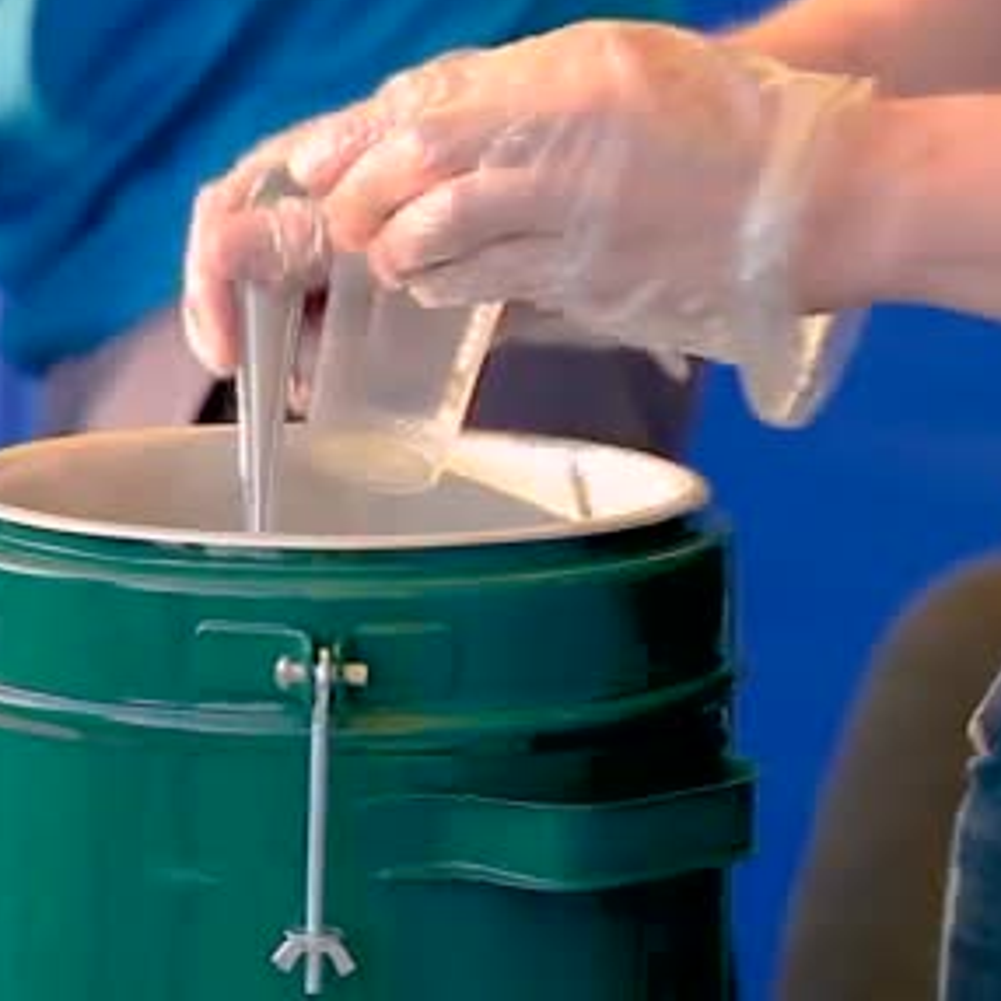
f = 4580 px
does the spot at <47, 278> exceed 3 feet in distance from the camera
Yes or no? Yes
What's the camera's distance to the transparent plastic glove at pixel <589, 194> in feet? 4.6 feet
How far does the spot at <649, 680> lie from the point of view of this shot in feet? 4.7 feet
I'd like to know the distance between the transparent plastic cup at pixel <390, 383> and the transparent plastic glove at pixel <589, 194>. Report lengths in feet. 0.5 feet
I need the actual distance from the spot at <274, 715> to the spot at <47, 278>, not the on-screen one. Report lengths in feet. 2.1 feet
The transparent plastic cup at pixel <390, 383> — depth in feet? 5.1 feet
